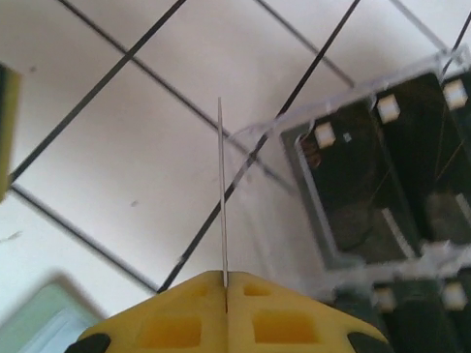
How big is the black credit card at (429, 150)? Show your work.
Physical size ≈ 8.6 cm
Endpoints: (404, 82), (465, 243)
Size in pixels = √((465 − 404)² + (243 − 82)²) = 172 px
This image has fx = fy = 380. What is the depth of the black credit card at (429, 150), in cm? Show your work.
Depth = focal length × physical size / size in pixels = 380 × 8.6 / 172 = 19.0 cm
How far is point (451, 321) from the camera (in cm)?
18.7
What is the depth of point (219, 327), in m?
0.07
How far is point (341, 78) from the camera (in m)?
0.29
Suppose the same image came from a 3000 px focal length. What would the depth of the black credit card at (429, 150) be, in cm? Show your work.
Depth = focal length × physical size / size in pixels = 3000 × 8.6 / 172 = 150.0 cm
